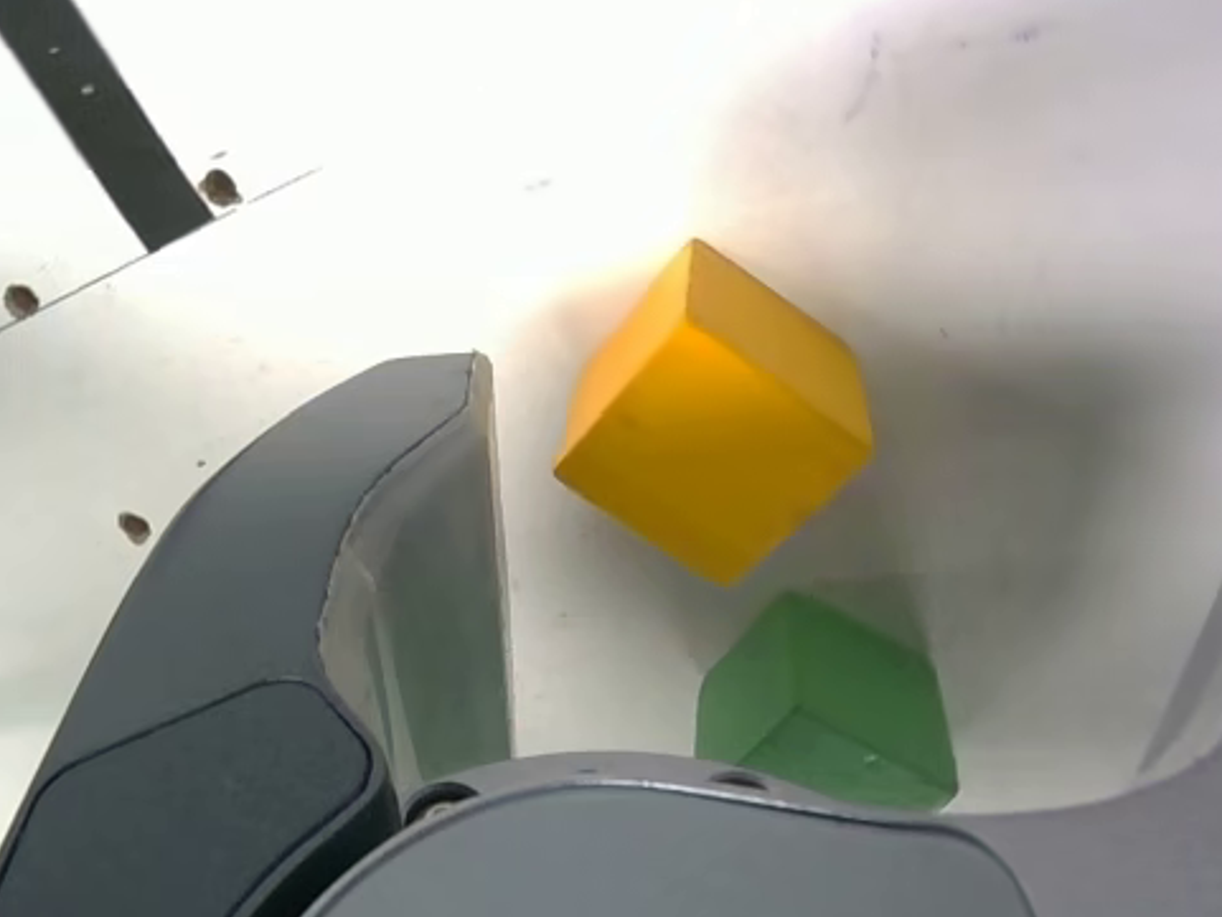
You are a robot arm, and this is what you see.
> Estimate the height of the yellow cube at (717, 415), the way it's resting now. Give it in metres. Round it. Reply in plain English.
Its top is 0.04 meters up.
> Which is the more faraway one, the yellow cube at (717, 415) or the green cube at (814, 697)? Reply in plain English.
The green cube.
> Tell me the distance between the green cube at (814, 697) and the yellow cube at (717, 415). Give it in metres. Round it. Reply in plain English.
Close to 0.07 meters.
